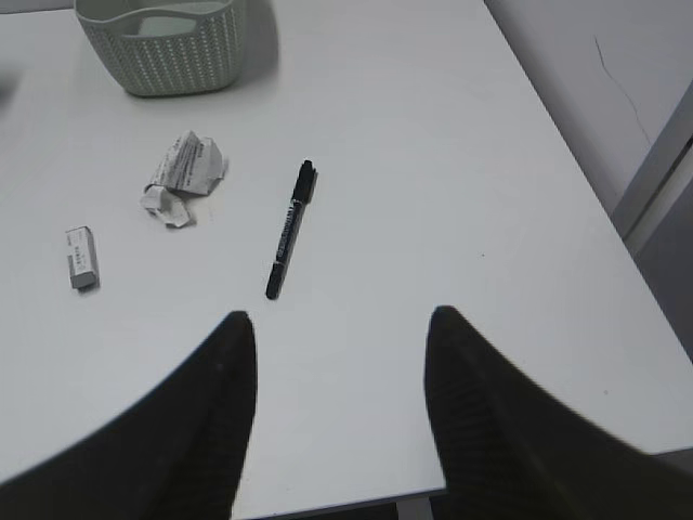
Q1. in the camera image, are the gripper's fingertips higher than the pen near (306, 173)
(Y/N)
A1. N

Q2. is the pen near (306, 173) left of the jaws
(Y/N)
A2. Y

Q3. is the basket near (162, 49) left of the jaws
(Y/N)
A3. Y

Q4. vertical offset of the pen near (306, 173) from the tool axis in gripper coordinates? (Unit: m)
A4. down: 0.061 m

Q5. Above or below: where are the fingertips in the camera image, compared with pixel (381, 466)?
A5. above

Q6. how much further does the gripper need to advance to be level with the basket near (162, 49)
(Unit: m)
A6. 0.403 m

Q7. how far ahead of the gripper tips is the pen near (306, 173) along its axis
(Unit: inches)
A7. 13.0 in

